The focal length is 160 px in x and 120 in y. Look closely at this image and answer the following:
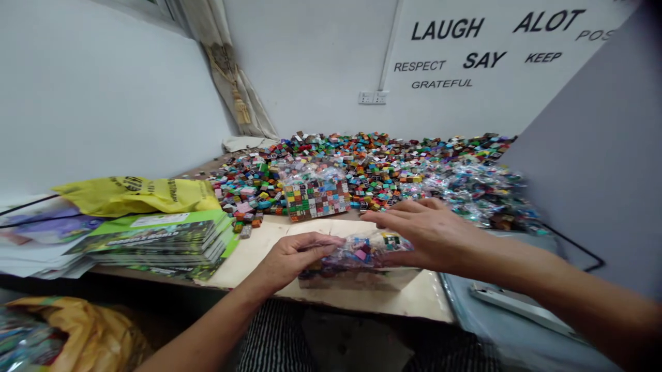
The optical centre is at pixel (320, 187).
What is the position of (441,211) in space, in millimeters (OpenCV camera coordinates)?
(140, 37, 191)

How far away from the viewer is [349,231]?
1.597ft

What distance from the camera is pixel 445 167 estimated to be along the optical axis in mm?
540

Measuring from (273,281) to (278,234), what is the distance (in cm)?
28.9

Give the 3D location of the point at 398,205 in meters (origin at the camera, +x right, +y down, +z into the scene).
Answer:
(0.105, 0.031, 0.225)

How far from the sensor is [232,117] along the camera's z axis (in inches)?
45.38

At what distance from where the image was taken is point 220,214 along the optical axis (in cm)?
45.1

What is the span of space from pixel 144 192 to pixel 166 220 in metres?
0.112

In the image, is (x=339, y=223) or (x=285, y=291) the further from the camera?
(x=339, y=223)

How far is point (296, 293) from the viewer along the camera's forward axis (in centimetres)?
32.3

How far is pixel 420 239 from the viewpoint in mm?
165

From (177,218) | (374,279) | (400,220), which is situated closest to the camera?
(400,220)

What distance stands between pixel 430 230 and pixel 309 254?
146 millimetres

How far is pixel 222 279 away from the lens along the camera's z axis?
347mm

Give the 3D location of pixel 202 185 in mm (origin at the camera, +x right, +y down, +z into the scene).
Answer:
(-418, -14, 576)

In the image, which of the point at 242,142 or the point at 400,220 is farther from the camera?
the point at 242,142

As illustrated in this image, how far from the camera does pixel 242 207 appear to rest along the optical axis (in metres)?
0.524

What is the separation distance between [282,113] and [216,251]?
118.8cm

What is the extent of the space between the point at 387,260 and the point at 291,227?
0.340 metres

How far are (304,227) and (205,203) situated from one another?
1.019 ft

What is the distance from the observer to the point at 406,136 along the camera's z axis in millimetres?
1125

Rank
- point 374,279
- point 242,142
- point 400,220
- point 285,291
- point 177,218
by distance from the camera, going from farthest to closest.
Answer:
point 242,142 > point 177,218 > point 285,291 > point 374,279 > point 400,220
